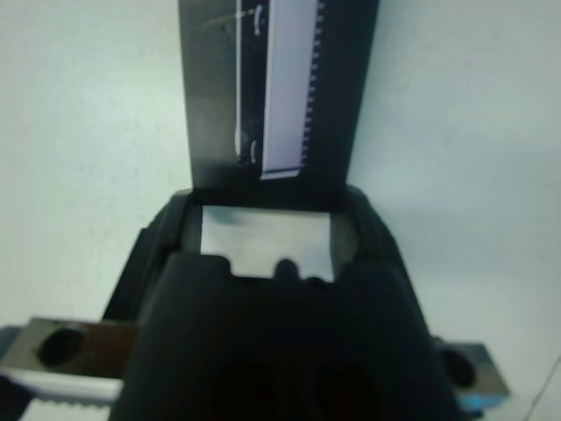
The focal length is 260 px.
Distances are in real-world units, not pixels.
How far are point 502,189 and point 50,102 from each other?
8.79 inches

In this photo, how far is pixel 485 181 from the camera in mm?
127

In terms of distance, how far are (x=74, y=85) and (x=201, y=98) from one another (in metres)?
0.078

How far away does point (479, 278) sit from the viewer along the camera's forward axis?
0.134 metres

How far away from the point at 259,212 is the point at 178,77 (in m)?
0.073

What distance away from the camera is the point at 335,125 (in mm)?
88

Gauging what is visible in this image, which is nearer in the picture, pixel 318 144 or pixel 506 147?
pixel 318 144

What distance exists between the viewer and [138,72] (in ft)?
0.389

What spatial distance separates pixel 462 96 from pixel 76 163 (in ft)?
0.611

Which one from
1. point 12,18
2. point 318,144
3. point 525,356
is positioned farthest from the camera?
point 525,356

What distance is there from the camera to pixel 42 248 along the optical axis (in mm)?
129

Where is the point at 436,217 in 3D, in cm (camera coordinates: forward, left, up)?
(12.9, -8.4, -0.3)

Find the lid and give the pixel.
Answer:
(275,89)

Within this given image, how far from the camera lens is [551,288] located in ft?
0.446

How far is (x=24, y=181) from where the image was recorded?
124 mm

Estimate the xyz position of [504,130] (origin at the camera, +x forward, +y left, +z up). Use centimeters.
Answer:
(12.3, -11.5, 4.0)

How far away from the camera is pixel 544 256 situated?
133 millimetres

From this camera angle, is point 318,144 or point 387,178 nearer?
point 318,144
